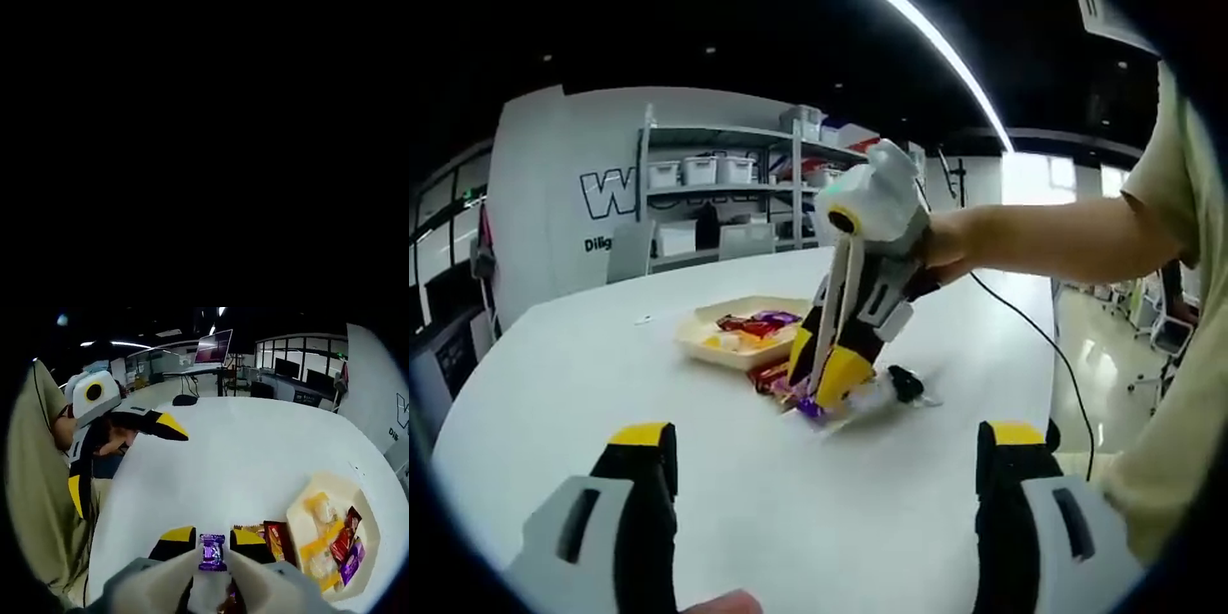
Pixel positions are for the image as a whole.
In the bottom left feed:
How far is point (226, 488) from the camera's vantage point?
7.62 inches

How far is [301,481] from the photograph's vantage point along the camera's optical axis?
0.194 meters

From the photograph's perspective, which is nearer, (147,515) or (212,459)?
(147,515)

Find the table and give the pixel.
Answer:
(243, 461)

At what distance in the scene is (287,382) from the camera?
1.518 m

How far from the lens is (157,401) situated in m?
2.867

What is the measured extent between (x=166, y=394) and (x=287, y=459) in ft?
12.663

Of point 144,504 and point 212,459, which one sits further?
point 212,459

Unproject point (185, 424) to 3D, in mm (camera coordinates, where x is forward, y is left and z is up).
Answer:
(346, 65, 118)

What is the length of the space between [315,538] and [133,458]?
0.348 meters

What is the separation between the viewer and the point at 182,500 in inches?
7.12

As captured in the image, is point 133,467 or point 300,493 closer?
point 300,493

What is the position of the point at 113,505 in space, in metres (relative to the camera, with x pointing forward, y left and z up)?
(0.171, 0.156, -0.062)

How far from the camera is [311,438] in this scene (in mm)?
293

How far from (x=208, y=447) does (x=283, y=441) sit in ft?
0.579

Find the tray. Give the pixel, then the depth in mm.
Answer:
(301, 515), 142 mm

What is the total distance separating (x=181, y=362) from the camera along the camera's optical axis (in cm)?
386.7

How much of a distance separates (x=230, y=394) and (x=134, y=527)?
140.80 inches

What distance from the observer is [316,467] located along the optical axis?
0.215 meters
